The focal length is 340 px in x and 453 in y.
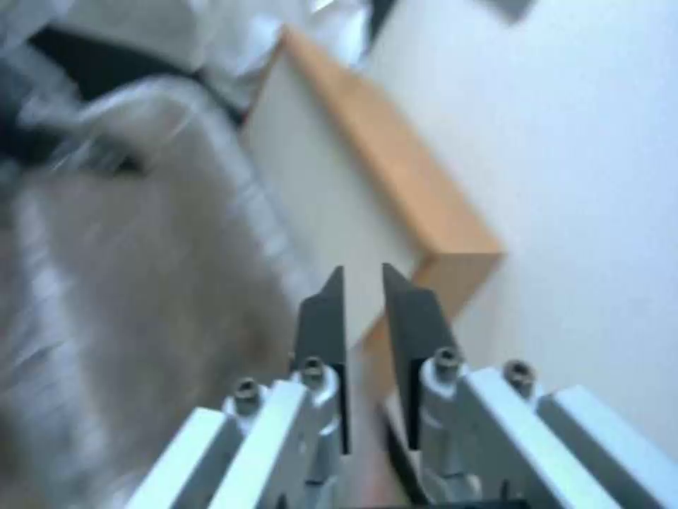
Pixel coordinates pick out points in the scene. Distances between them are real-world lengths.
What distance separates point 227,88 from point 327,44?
21.0cm

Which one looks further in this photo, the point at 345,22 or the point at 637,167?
the point at 345,22

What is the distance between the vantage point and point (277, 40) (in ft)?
1.938

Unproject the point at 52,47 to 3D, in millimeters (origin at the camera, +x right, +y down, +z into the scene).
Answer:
(-400, -218, 477)

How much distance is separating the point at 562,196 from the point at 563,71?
6.41 inches

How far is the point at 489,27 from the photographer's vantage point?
666 millimetres

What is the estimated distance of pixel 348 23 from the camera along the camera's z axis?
712 mm

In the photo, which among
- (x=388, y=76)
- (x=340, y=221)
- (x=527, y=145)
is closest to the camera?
(x=340, y=221)

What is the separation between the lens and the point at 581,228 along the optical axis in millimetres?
574

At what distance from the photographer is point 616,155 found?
0.544m

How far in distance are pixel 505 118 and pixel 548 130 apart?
0.077 m

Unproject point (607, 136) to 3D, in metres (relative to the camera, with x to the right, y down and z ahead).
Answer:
(0.433, -0.145, 0.551)

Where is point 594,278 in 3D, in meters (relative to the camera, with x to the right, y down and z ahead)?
(0.420, 0.027, 0.563)

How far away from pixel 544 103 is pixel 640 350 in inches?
13.27

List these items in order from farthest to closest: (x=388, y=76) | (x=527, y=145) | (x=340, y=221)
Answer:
(x=388, y=76) > (x=527, y=145) > (x=340, y=221)

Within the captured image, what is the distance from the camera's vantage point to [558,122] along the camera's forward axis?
594 mm

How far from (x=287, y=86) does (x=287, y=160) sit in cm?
8.6

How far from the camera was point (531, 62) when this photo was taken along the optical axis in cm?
62.0

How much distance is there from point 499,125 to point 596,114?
0.494 feet

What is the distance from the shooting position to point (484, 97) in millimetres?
674

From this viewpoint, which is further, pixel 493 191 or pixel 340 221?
pixel 493 191

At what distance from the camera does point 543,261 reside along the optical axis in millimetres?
610

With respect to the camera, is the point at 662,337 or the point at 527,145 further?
the point at 527,145
